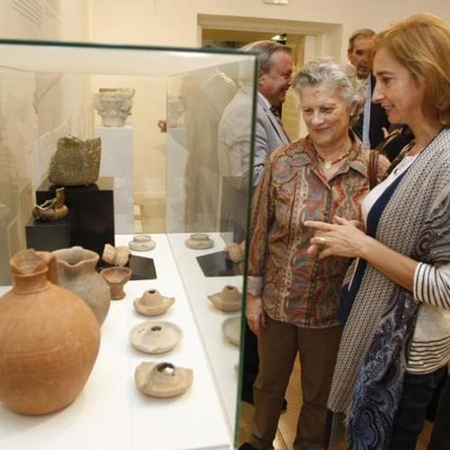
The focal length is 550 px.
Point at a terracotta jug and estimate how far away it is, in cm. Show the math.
Pixel: (35, 339)
Edges: (34, 414), (37, 252)
Size in the image = √((37 − 34)² + (414 − 252)²) = 162 px
Real size ≈ 31.8 cm
Distance from the camera = focal length × real size ÷ size in the image = 550 × 31.8 ÷ 162 = 108.0 cm
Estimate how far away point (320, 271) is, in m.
1.716
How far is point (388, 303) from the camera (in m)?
1.477
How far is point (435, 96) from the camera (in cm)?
133.4
